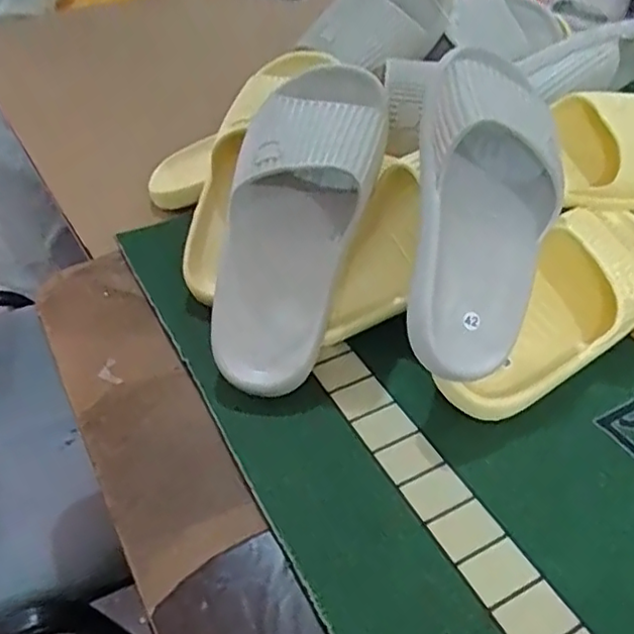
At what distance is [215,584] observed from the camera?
0.39m

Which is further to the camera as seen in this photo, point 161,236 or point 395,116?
point 161,236

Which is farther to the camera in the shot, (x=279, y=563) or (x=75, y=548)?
(x=75, y=548)

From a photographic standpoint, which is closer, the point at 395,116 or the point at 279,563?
the point at 279,563

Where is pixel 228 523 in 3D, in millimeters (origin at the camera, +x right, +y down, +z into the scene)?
(-56, 130, 411)

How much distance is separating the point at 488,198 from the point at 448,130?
5.4 cm

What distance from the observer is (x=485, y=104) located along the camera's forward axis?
440 mm

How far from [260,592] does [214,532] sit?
50mm

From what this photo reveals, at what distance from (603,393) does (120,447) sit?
0.36m

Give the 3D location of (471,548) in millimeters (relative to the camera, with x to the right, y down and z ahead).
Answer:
(93, 140, 392)

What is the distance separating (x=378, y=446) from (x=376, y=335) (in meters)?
0.10

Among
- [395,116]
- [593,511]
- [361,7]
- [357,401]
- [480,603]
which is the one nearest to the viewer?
[480,603]

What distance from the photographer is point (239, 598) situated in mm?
378

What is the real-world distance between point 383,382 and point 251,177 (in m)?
0.18

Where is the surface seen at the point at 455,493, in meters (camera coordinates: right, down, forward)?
(0.090, 0.114, 0.421)

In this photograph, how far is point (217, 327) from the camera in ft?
1.61

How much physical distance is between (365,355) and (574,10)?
3.001ft

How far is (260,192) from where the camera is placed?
0.49 metres

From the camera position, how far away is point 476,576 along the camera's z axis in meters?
0.38

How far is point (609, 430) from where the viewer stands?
0.46 meters

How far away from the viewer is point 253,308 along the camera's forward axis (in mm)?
480

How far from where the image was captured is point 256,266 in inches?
18.96

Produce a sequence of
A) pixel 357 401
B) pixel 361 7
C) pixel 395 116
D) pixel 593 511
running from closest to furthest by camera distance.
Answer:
pixel 593 511 < pixel 357 401 < pixel 395 116 < pixel 361 7
